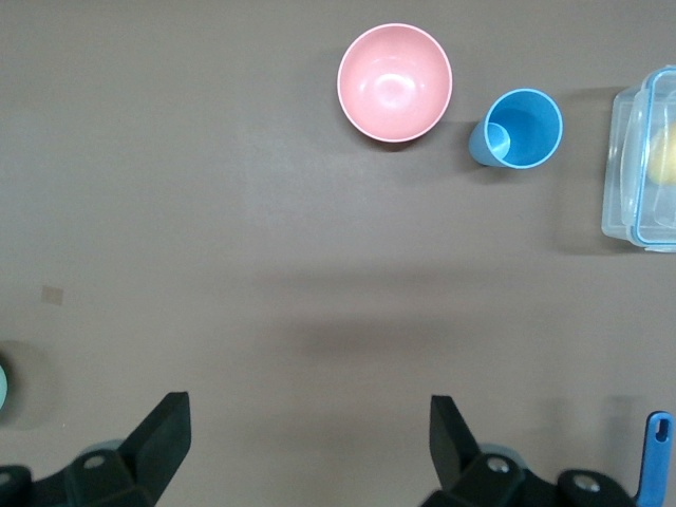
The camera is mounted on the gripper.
Query: Give the depth of the spot at pixel (x=298, y=451) relative to the camera. Use metres. A rough figure will do.
Result: ~0.59m
Query: which is nearer, the spot at pixel (x=430, y=115) or the spot at pixel (x=451, y=405)
Result: the spot at pixel (x=451, y=405)
Query: The spot at pixel (x=56, y=160) and the spot at pixel (x=430, y=115): distance, in metres? A rough figure will do.
Result: ~0.49m
